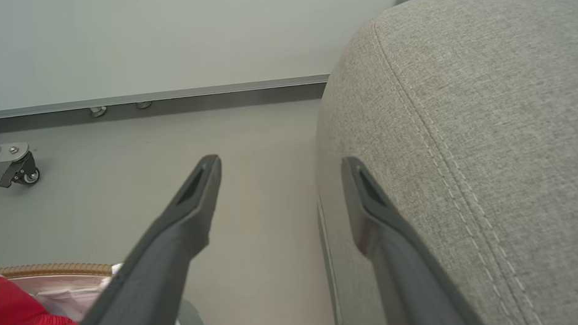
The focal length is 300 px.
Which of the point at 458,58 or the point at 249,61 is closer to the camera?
the point at 458,58

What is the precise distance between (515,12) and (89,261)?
0.612 metres

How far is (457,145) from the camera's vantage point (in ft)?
0.542

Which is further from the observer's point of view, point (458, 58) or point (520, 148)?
point (458, 58)

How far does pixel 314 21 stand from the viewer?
1.744 ft

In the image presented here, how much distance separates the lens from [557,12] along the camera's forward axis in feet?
0.660

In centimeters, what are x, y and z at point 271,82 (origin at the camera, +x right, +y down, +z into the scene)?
(-3.6, -16.8, 62.3)

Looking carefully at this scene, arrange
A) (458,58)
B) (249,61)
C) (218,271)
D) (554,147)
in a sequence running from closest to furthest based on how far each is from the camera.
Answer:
(554,147) → (458,58) → (218,271) → (249,61)

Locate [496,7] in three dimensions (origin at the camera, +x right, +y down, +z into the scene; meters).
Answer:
(0.153, -0.114, 0.218)

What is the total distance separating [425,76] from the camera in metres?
0.199

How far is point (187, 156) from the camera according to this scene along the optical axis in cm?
60.2

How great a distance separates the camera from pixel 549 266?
122mm

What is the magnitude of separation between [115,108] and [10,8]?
0.969 ft

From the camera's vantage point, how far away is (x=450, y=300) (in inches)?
2.45

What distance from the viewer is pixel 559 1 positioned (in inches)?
8.30

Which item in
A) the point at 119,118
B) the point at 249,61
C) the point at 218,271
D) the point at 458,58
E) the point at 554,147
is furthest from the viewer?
the point at 119,118

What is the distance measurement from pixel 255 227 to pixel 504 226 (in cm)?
40.4

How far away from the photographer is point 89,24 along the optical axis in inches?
18.90

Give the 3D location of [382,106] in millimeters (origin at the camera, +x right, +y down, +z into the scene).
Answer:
(65, -39, 212)

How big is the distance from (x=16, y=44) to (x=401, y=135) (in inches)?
26.13

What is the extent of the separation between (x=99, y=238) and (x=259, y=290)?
0.289 metres

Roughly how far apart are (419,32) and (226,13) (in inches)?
14.95
